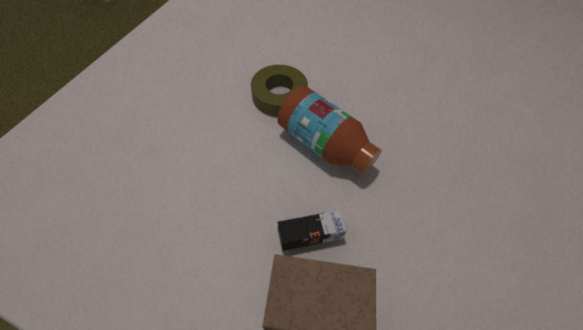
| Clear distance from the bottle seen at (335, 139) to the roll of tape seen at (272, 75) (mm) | 6 |
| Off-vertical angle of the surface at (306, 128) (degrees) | 32 |
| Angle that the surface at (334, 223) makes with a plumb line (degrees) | 90 |
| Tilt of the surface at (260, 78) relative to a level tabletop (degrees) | 0 |
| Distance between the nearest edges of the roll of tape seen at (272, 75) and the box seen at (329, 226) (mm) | 131 |
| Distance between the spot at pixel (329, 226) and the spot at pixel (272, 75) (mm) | 194 |
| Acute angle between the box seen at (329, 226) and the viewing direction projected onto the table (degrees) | 75 |
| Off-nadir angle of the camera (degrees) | 32 |
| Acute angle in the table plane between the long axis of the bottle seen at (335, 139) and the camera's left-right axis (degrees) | 43 |
